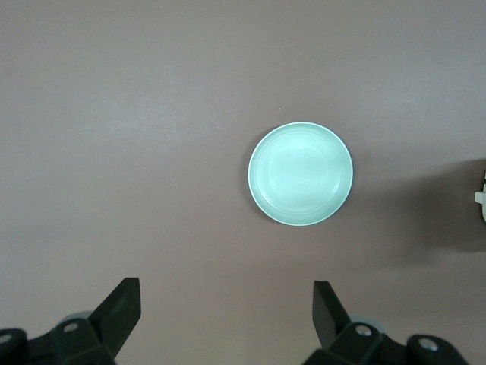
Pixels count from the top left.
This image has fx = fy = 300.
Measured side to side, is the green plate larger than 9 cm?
yes

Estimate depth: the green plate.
about 53.5 cm

